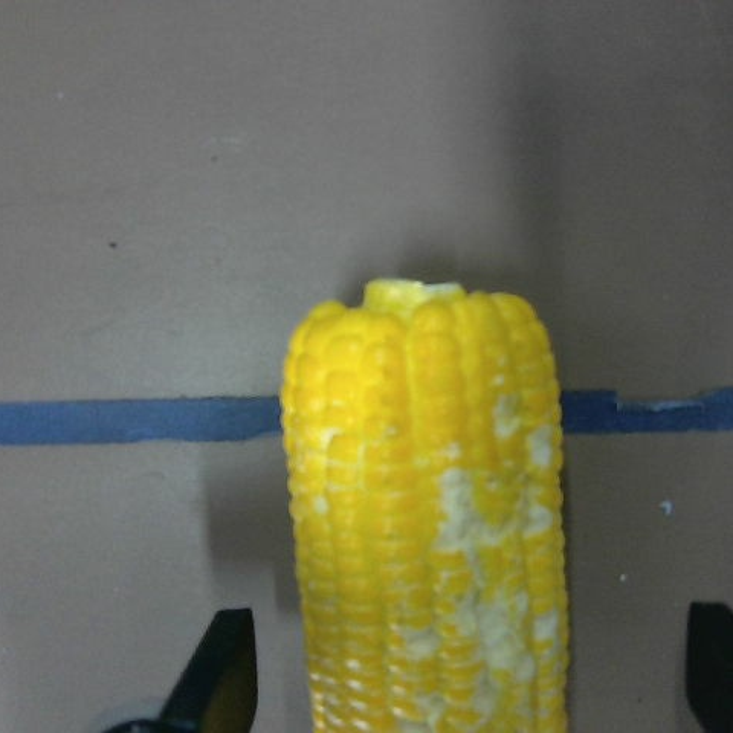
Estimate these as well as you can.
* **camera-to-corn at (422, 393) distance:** 11.3 centimeters
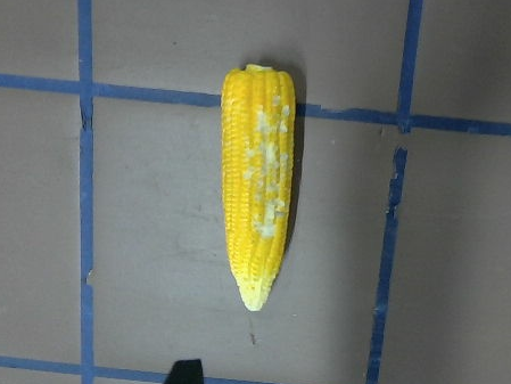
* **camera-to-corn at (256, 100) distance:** 34.8 centimeters
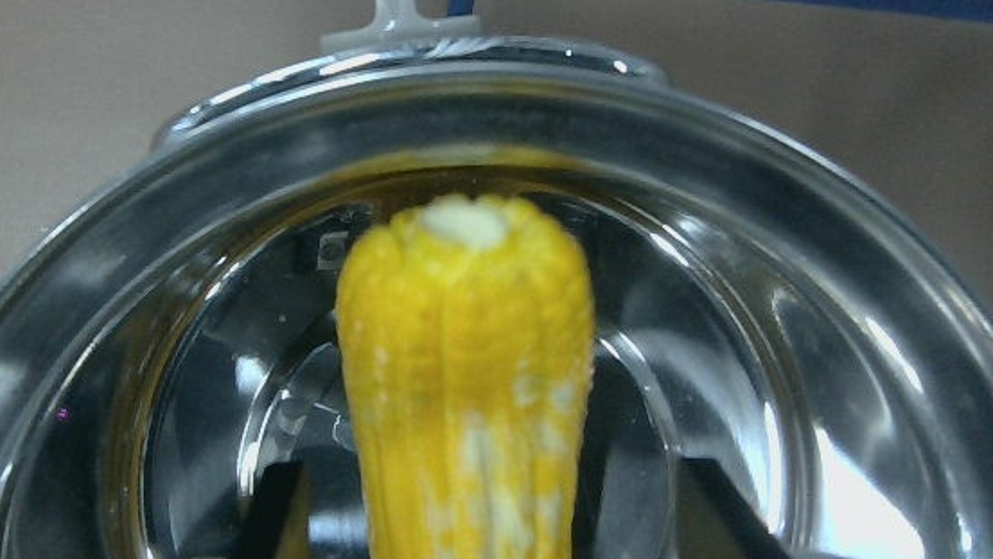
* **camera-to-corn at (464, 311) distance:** 18.7 centimeters
